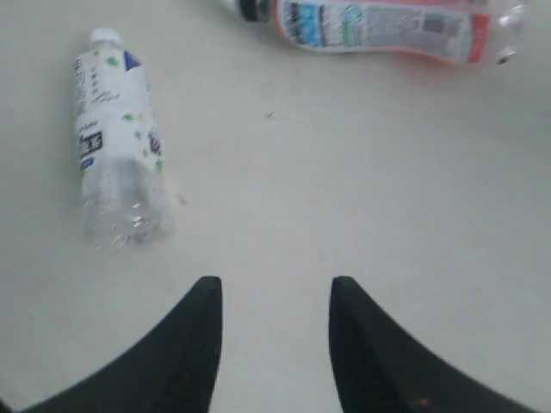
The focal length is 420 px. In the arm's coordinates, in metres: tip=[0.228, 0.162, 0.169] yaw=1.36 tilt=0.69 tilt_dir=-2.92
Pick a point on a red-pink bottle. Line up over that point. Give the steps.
Red-pink bottle: pixel (387, 26)
Where the gripper would land: (355, 303)
Offset right in the picture ≈ 0.033 m
Offset up in the picture ≈ 0.192 m
Picture right, in the arm's axes = (cos(yaw), sin(yaw)) = (cos(1.36), sin(1.36)) = (0.209, 0.978)
Picture up, in the arm's axes = (-sin(yaw), cos(yaw)) = (-0.978, 0.209)
Move = offset right × picture right + offset up × picture up = 0.033 × (0.209, 0.978) + 0.192 × (-0.978, 0.209) = (-0.181, 0.072) m
Target = tip + move = (0.228, 0.162) + (-0.181, 0.072) = (0.047, 0.234) m
Distance to move = √((-0.181)² + 0.072²) = 0.195 m
Lined up already (within 0.02 m)? 0.195 ≥ 0.02, so no
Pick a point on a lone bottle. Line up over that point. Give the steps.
Lone bottle: pixel (116, 138)
Where the gripper would land: (355, 303)
Offset right in the picture ≈ -0.172 m
Offset up in the picture ≈ 0.121 m
Picture right, in the arm's axes = (cos(yaw), sin(yaw)) = (cos(1.36), sin(1.36)) = (0.209, 0.978)
Picture up, in the arm's axes = (-sin(yaw), cos(yaw)) = (-0.978, 0.209)
Move = offset right × picture right + offset up × picture up = -0.172 × (0.209, 0.978) + 0.121 × (-0.978, 0.209) = (-0.154, -0.143) m
Target = tip + move = (0.228, 0.162) + (-0.154, -0.143) = (0.074, 0.019) m
Distance to move = √((-0.154)² + (-0.143)²) = 0.210 m
Lined up already (within 0.02 m)? 0.210 ≥ 0.02, so no
